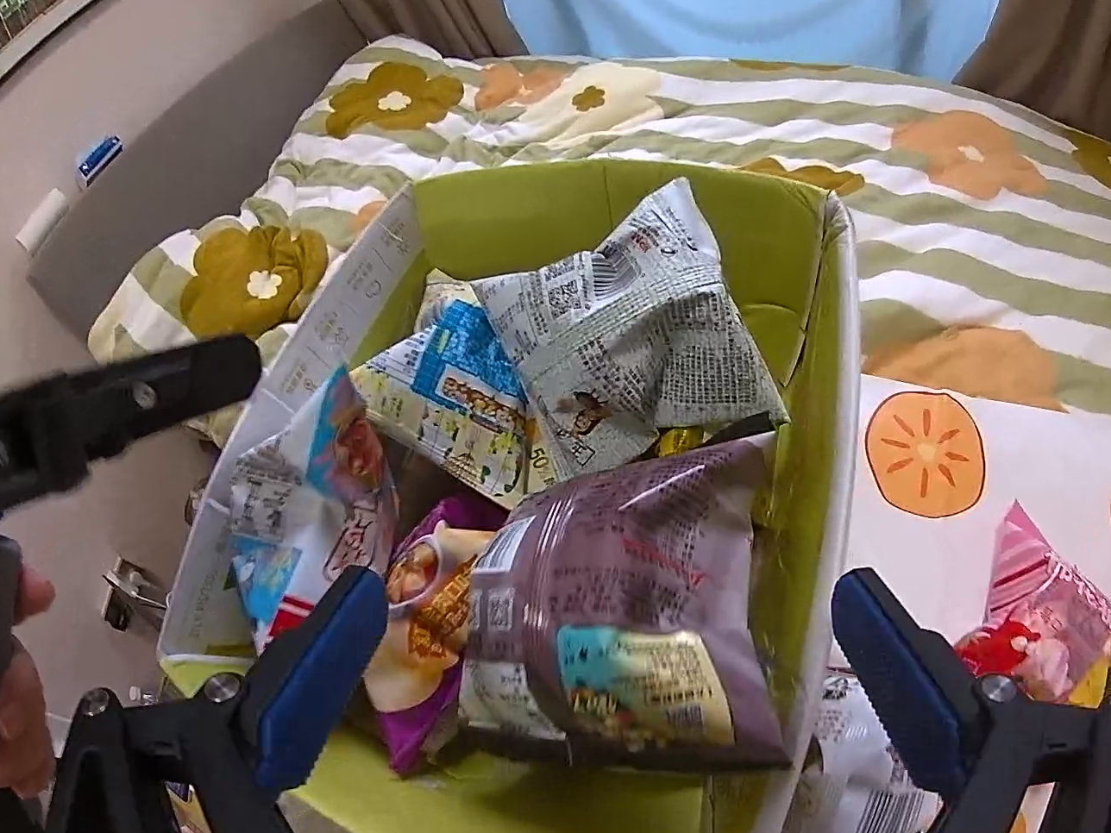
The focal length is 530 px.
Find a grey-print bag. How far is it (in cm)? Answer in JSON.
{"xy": [638, 344], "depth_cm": 19.9}
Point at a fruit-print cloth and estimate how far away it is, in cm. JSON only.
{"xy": [1035, 465], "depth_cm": 24.7}
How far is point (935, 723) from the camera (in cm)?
6.2
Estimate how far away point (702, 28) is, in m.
1.077
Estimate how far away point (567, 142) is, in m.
0.856
